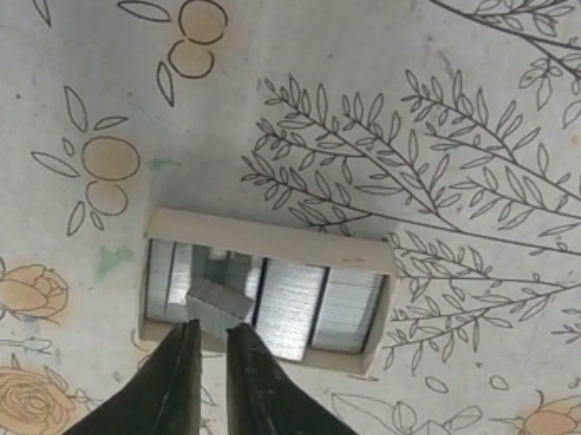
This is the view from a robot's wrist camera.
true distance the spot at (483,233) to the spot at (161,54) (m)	0.08
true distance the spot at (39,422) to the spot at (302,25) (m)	0.13
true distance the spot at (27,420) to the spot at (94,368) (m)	0.03
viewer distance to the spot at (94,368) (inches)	7
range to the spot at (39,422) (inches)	8
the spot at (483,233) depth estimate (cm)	17
